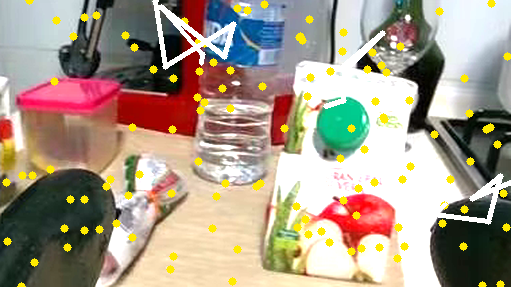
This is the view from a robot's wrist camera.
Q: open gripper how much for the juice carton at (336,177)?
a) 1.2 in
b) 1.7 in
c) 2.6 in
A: c) 2.6 in
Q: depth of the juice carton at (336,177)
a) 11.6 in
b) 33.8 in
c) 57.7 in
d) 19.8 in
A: a) 11.6 in
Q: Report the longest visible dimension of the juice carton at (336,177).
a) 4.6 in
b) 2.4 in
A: a) 4.6 in
